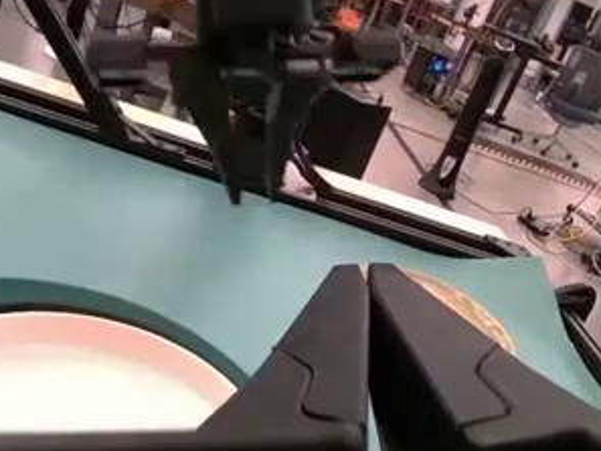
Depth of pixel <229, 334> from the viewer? 47.6 cm
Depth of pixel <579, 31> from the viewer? 473.5 cm
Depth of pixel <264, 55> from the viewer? 34.4 cm
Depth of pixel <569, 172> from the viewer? 469.6 cm
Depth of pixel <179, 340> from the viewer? 37.6 cm
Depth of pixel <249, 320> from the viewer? 50.0 cm
